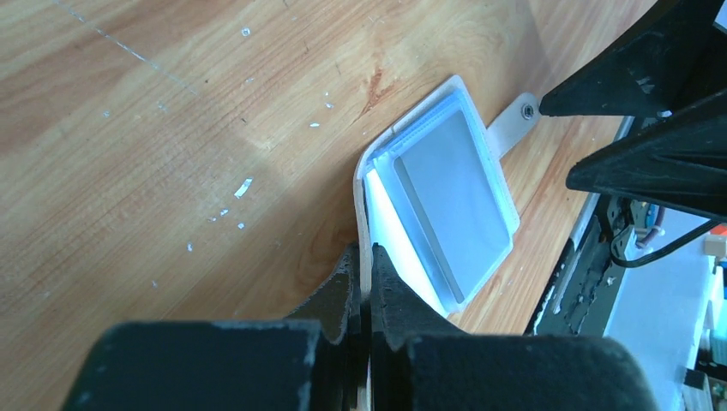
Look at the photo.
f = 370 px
farther from viewpoint the spot at pixel (202, 77) vs the spot at pixel (686, 256): the spot at pixel (686, 256)
farther of the spot at pixel (513, 215) and the spot at pixel (459, 171): the spot at pixel (513, 215)
closest between the spot at pixel (671, 318) and the spot at pixel (20, 91): the spot at pixel (20, 91)
lens-to-spot at pixel (164, 50) distance: 11 cm
